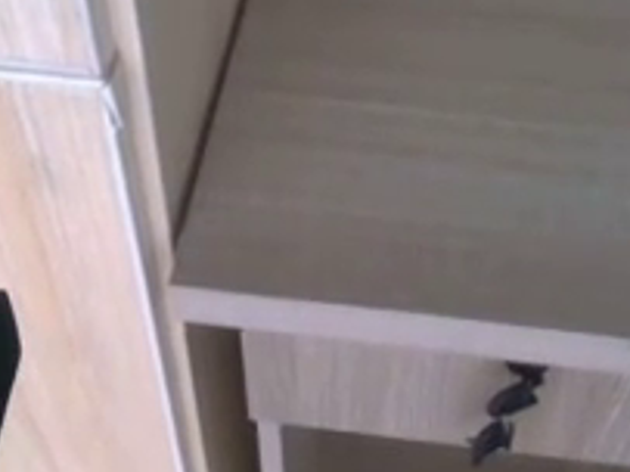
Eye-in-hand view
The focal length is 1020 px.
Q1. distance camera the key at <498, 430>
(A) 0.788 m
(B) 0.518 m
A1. B

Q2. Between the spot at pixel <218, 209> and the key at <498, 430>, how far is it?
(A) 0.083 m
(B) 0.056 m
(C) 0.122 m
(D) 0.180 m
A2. D

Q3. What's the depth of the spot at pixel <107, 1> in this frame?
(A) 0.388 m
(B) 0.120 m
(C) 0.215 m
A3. A

